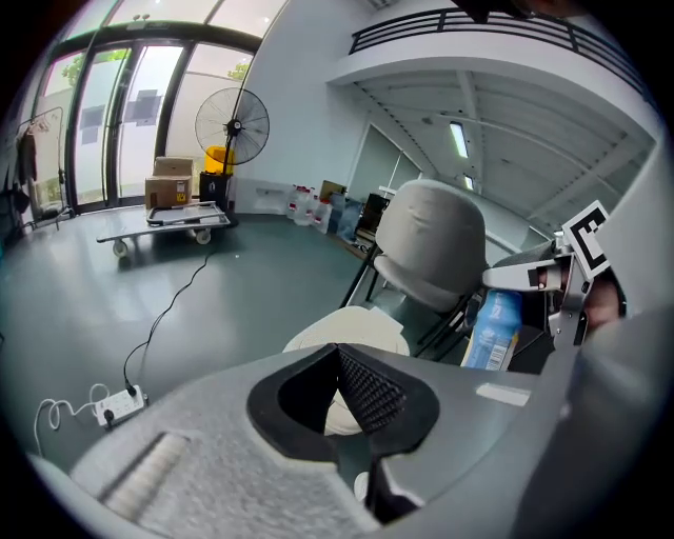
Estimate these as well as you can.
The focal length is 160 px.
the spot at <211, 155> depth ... 1.49 meters
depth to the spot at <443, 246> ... 0.37 meters
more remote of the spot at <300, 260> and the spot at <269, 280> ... the spot at <300, 260>
